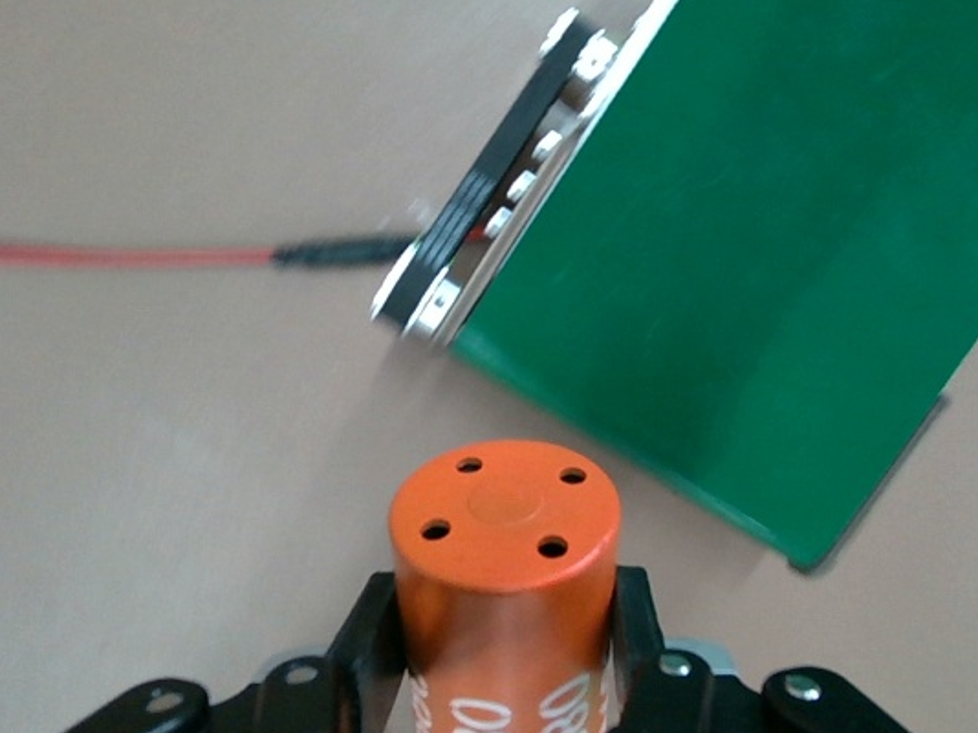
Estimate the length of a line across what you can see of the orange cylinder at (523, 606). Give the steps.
True size: about 3.9 cm
Edge pixels: (400, 606), (608, 606)
Size in pixels = 608 - 400 = 208 px
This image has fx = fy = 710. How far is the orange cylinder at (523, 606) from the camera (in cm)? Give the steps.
Depth = focal length * true size / size in pixels = 710 * 3.9 / 208 = 13.3 cm
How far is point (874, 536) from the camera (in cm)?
32.4
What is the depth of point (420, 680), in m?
0.137
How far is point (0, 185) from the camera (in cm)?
26.9
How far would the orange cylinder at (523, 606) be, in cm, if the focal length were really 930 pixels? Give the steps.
Depth = focal length * true size / size in pixels = 930 * 3.9 / 208 = 17.4 cm
